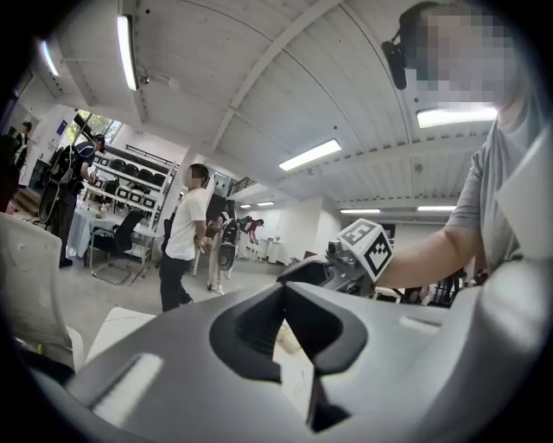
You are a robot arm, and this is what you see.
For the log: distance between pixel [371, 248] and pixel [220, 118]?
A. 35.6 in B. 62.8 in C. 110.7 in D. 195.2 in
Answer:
C. 110.7 in
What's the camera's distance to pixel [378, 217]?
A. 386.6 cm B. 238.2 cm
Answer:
A. 386.6 cm
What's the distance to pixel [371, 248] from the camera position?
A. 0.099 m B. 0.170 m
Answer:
B. 0.170 m
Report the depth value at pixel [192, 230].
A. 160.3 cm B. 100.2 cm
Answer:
B. 100.2 cm
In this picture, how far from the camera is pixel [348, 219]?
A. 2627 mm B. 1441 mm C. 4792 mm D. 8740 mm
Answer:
C. 4792 mm
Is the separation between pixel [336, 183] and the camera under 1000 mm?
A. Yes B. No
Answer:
B. No
